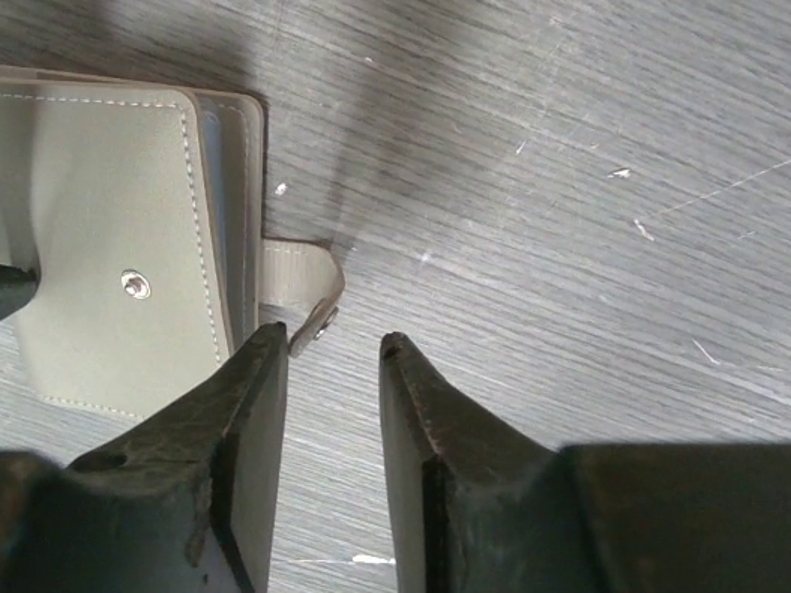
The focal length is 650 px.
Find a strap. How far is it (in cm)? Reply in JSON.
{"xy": [305, 281], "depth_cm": 18.9}
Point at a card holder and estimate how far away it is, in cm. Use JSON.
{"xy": [114, 164], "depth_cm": 15.7}
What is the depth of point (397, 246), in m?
0.18
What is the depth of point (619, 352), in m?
0.19
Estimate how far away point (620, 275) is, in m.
0.18
